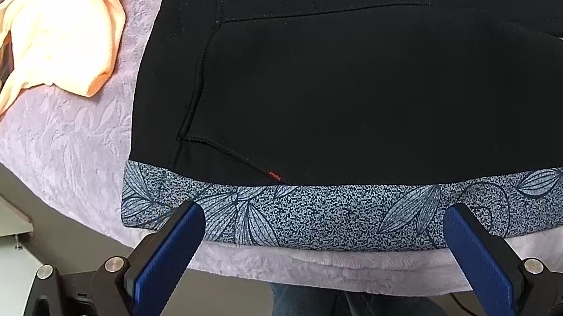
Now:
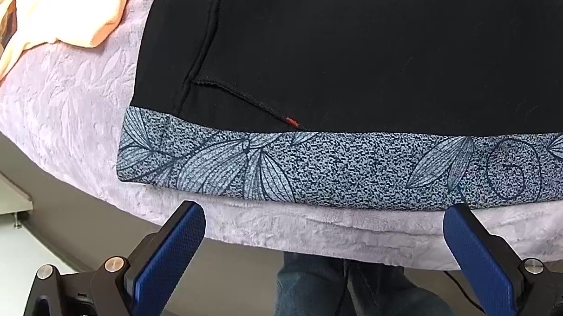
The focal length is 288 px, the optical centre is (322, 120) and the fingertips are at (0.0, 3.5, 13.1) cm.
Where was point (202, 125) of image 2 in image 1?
[195, 180]
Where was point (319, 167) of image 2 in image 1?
[299, 218]
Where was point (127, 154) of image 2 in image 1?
[129, 204]
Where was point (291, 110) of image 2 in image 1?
[274, 165]
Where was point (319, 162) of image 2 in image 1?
[299, 213]
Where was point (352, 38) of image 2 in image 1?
[329, 96]
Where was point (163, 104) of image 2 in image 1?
[159, 159]
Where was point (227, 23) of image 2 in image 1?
[212, 83]
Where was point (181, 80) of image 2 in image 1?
[174, 137]
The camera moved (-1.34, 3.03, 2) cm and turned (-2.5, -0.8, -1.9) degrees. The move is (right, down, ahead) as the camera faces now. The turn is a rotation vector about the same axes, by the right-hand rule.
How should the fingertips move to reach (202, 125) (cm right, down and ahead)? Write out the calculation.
In image 1: (195, 180)
Lens distortion: too large to triangulate
Depth ≈ 18.8 cm
Right of the camera ≈ -8.4 cm
Down from the camera ≈ 0.4 cm
Offset = (right, down, depth) − fingertips = (-8.4, 0.4, 18.8) − (0.0, 3.5, 13.1) = (-8.4, -3.1, 5.7) cm
Between the fingers? no
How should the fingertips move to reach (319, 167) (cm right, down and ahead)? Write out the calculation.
In image 1: (299, 218)
Lens distortion: too large to triangulate
Depth ≈ 17.5 cm
Right of the camera = (x − centre x) × depth / focal length = (319 − 322) × 17.5 / 288 = -0.2 cm
Down from the camera = (y − centre y) × depth / focal length = (167 − 120) × 17.5 / 288 = 2.9 cm
Offset = (right, down, depth) − fingertips = (-0.2, 2.9, 17.5) − (0.0, 3.5, 13.1) = (-0.2, -0.6, 4.4) cm
Between the fingers? no
